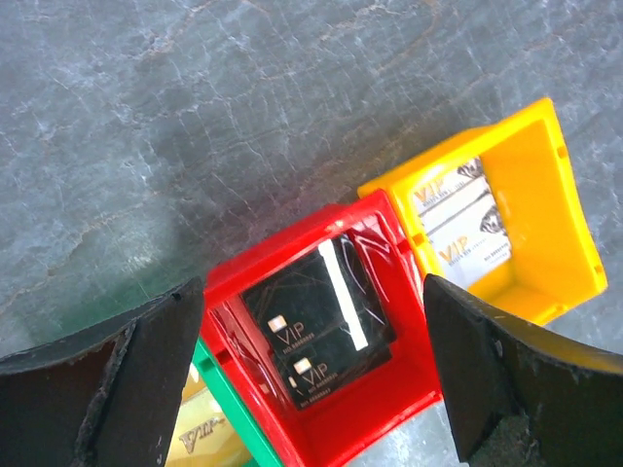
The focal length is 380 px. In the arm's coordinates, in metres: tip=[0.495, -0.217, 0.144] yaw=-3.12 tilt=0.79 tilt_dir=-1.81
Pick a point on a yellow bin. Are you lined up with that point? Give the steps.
Yellow bin: pixel (552, 272)
Going straight down, the gripper lands at: (289, 263)
Offset right in the picture ≈ 0.212 m
Offset up in the picture ≈ -0.025 m
Picture right, in the arm's axes = (cos(yaw), sin(yaw)) = (cos(-3.12), sin(-3.12)) = (-1.000, -0.022)
Picture up, in the arm's axes = (-sin(yaw), cos(yaw)) = (0.022, -1.000)
Move = offset right * picture right + offset up * picture up = 0.212 * (-1.000, -0.022) + (-0.025) * (0.022, -1.000) = (-0.213, 0.020) m
Goal = tip + move = (0.495, -0.217) + (-0.213, 0.020) = (0.282, -0.197) m
Distance to move = sqrt((-0.213)^2 + 0.020^2) = 0.214 m
Lined up (within 0.02 m)? 0.214 >= 0.02, so no
